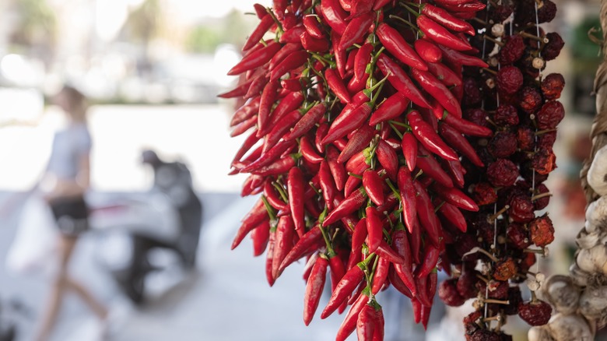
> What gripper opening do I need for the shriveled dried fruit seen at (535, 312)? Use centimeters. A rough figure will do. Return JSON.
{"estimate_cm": 4}
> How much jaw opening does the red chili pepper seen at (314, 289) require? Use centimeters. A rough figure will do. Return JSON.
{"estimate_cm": 2}
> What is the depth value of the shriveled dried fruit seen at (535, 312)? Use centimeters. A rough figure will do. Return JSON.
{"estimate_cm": 101}
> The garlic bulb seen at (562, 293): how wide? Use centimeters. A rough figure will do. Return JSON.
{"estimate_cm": 5}
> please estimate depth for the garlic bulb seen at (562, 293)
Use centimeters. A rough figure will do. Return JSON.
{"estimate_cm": 105}
